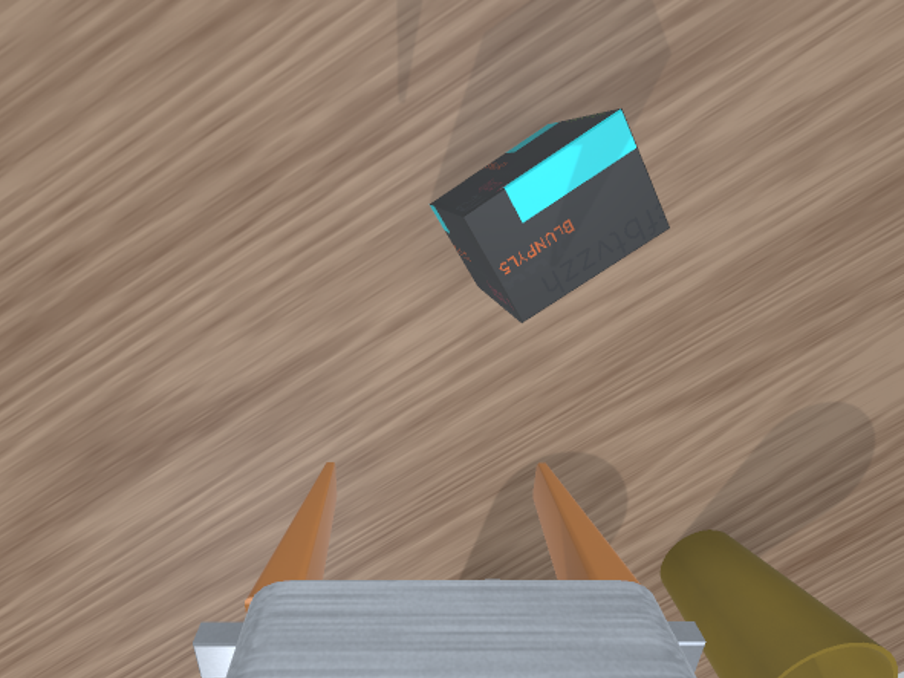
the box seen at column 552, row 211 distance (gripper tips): 11 cm
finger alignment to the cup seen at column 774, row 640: 19 cm right and 15 cm down
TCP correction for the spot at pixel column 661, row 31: 12 cm right and 15 cm up
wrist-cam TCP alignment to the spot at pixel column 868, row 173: 26 cm right and 8 cm up
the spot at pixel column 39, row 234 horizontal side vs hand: left
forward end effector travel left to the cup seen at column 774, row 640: 6 cm
